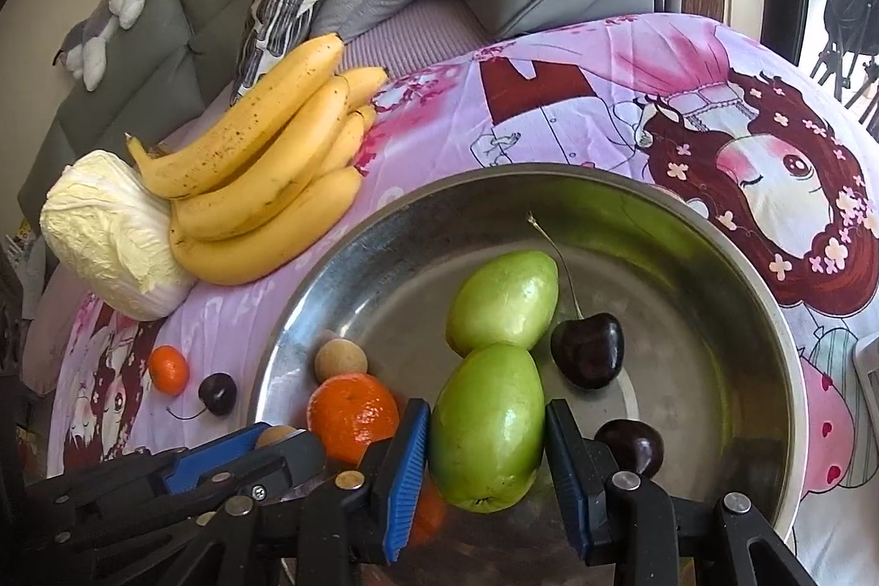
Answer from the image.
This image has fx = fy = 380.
Question: If the dark cherry at (x=635, y=443) and the small orange at (x=350, y=412) were swept leftward together in the camera's view, which of the dark cherry at (x=635, y=443) or the small orange at (x=350, y=412) would be at the back, liable to be bumped from behind?
Answer: the dark cherry

Question: Which direction, right or left, in the image should the green pear-shaped fruit at (x=487, y=420) be carried to place it onto the dark cherry at (x=635, y=443)?
Answer: right

Question: If the robot visits the green pear-shaped fruit at (x=487, y=420) first and then the small orange at (x=350, y=412), which way does it travel between them, left or right?
Answer: left

